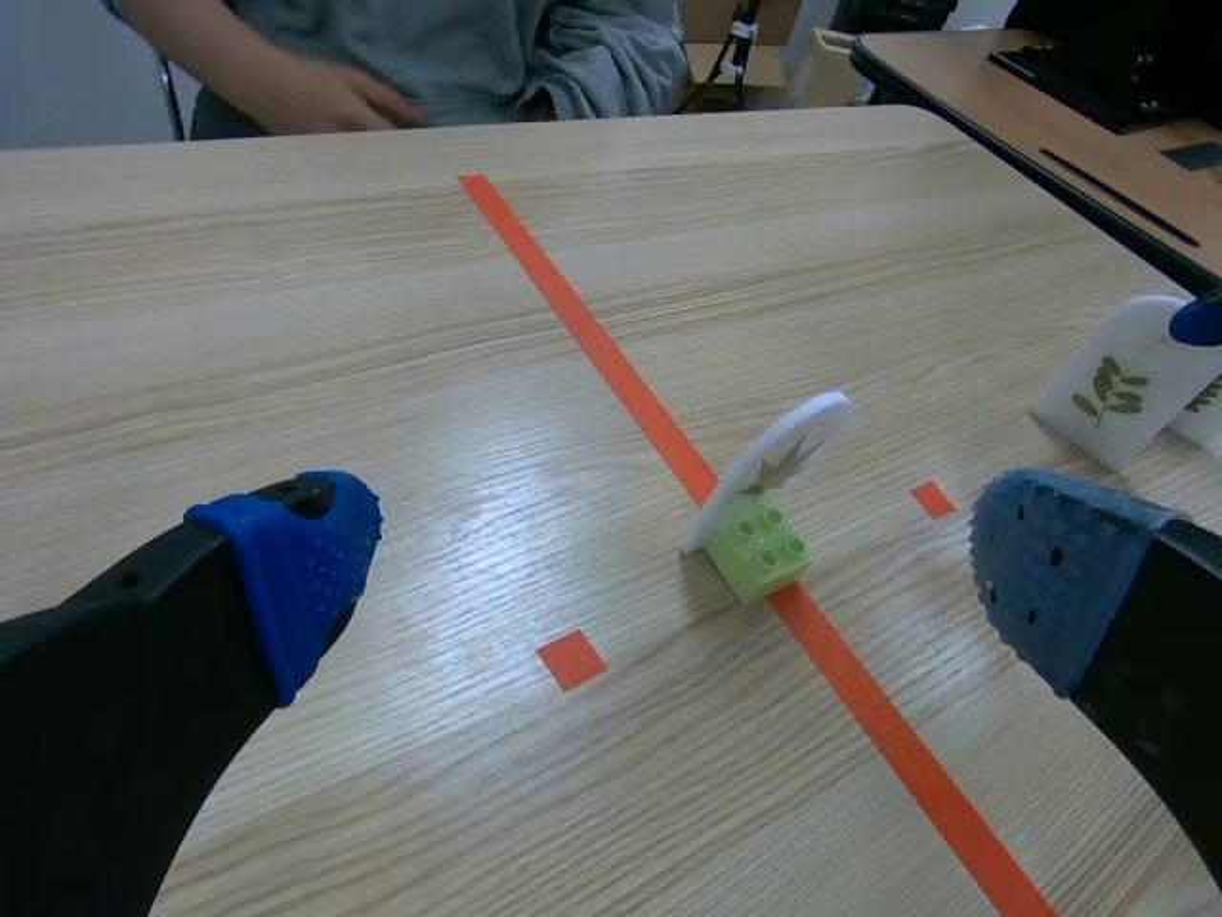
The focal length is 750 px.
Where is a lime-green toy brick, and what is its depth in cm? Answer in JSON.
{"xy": [757, 553], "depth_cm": 31.0}
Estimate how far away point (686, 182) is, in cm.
54.3
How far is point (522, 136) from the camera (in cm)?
53.3
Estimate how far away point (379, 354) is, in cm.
36.4
